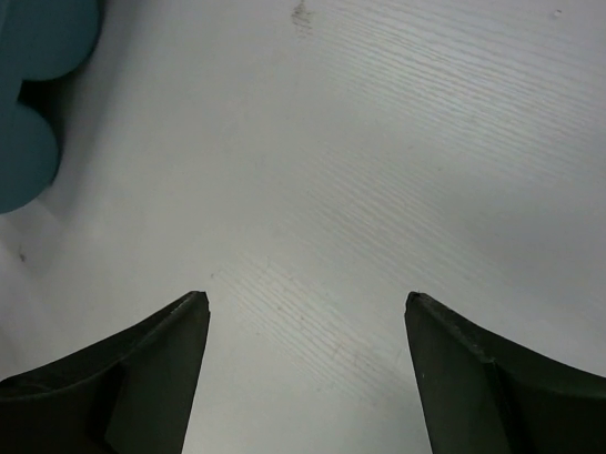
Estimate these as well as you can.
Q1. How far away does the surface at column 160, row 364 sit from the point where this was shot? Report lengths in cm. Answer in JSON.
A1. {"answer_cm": 10.6}

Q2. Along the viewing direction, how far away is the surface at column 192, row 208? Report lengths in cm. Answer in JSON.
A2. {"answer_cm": 31.2}

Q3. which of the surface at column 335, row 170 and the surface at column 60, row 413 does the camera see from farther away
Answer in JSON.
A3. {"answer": "surface at column 335, row 170"}

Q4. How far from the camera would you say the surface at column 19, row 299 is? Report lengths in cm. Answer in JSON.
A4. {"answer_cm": 43.1}

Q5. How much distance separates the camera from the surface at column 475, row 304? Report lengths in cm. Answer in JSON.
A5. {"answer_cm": 21.3}

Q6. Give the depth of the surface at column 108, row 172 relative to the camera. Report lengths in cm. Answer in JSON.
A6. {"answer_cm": 36.2}

